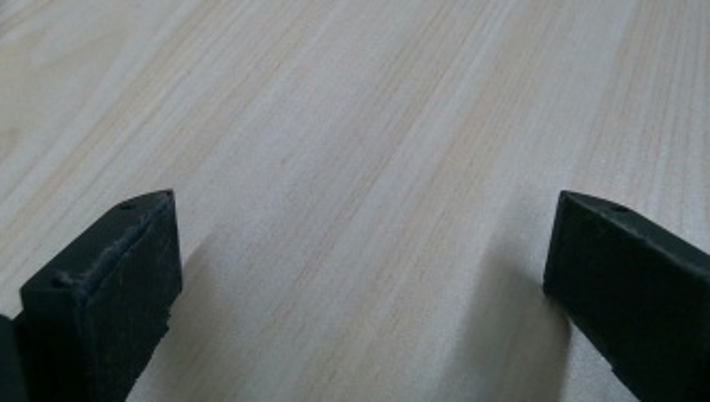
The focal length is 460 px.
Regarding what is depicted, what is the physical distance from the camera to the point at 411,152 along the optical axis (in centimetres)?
11.9

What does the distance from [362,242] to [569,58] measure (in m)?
0.084

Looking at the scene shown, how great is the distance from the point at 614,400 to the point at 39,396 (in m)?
0.101

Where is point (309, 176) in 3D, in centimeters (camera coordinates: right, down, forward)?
(-1.1, -0.6, 11.4)

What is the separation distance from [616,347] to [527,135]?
0.061 m

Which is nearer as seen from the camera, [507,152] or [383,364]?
[383,364]

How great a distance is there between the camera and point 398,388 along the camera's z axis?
0.094 m

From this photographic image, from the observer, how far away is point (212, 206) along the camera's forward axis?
0.109 metres

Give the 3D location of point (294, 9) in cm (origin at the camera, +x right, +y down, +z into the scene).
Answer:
(-1.9, -5.9, 13.9)

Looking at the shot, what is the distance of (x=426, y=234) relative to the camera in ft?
0.358

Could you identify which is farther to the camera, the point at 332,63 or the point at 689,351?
the point at 332,63

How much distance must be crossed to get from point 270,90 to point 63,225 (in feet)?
0.202

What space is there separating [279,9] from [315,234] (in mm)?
75

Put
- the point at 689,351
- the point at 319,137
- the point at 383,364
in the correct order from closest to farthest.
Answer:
1. the point at 689,351
2. the point at 383,364
3. the point at 319,137

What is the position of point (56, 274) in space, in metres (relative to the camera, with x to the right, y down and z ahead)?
(-0.040, 0.010, 0.059)

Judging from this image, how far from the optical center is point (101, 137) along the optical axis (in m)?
0.115

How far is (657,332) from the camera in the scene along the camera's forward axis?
0.069 metres

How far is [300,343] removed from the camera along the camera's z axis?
0.316 ft

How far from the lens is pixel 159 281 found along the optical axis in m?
0.079

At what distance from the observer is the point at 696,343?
6.4 cm

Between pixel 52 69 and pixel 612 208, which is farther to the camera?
pixel 52 69

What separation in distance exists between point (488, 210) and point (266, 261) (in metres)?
0.054

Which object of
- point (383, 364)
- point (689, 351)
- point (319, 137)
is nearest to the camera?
point (689, 351)
